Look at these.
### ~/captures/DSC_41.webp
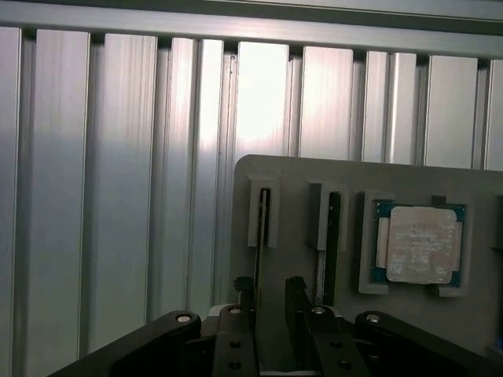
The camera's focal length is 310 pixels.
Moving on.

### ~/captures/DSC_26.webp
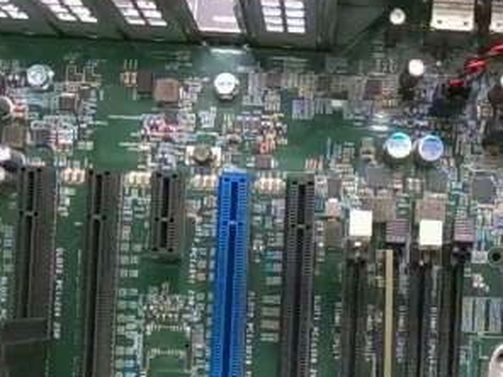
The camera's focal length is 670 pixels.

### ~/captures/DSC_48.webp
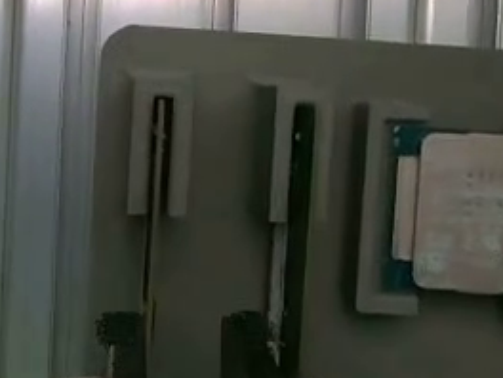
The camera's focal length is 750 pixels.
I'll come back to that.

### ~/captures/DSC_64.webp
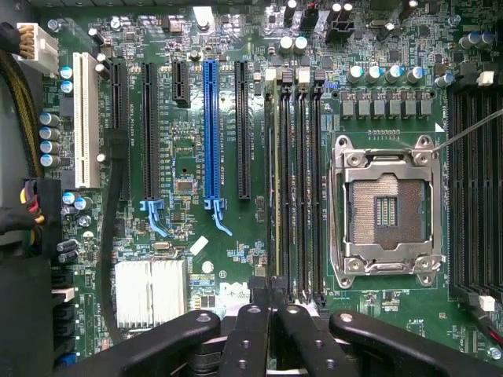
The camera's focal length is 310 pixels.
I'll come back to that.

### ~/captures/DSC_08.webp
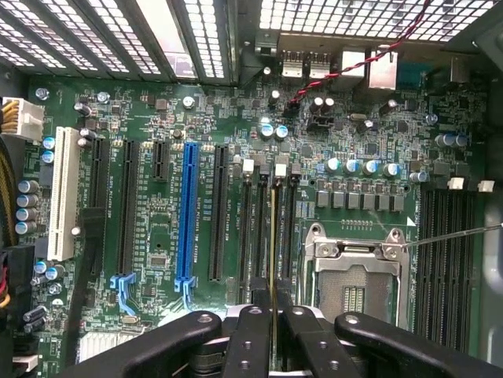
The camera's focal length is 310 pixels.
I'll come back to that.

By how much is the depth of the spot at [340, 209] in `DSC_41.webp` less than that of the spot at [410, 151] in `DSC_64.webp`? 4.9 cm
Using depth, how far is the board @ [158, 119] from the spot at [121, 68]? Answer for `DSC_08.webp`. 3.8 cm
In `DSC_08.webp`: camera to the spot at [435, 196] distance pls 21.6 cm
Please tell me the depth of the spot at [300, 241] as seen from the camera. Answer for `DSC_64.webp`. 20.9 cm
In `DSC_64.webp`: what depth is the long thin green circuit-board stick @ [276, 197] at 20.9 cm
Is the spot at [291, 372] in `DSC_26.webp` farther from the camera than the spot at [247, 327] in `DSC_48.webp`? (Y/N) Y
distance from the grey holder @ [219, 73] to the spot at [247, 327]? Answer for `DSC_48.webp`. 8.7 cm
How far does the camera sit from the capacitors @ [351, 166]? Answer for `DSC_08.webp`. 20.8 cm
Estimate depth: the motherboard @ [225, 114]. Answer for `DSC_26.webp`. 22.1 cm
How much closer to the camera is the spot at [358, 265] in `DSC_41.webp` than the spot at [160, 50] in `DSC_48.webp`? 2.8 cm
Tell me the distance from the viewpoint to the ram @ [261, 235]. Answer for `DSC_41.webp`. 16.1 cm
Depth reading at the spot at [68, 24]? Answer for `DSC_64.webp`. 20.9 cm
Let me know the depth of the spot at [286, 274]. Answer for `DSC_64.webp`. 20.8 cm
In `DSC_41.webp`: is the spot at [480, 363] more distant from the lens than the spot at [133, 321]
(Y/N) N
